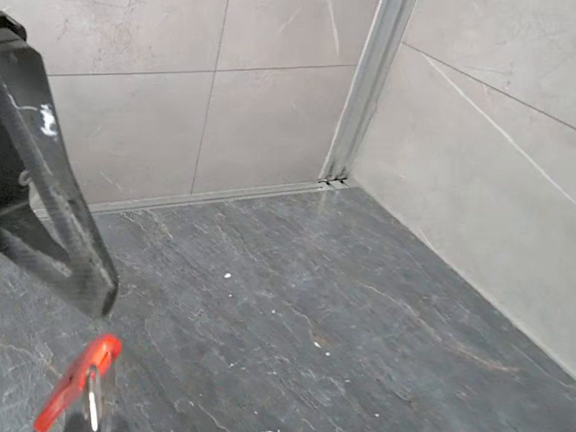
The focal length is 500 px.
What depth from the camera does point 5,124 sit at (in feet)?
0.443

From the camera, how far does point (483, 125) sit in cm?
82.2

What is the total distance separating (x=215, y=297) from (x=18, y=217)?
0.509 metres

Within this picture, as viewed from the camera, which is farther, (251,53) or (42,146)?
(251,53)

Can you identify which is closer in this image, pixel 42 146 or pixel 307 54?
pixel 42 146

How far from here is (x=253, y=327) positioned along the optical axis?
0.642 metres

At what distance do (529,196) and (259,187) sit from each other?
0.388 m

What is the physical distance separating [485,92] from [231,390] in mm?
524

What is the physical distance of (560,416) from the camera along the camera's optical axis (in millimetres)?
694

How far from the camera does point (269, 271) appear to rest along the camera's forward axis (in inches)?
28.78

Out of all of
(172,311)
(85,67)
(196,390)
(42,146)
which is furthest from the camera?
(85,67)

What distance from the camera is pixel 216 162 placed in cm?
88.7

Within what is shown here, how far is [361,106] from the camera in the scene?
963 millimetres

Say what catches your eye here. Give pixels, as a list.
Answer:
- red sleeve (78, 381)

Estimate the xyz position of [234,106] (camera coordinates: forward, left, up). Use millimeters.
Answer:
(844, 87, 171)

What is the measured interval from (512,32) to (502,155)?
15.1 centimetres

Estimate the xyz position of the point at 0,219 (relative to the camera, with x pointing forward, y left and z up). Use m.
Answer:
(0.155, 0.098, -0.003)

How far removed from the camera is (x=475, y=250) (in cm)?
85.4
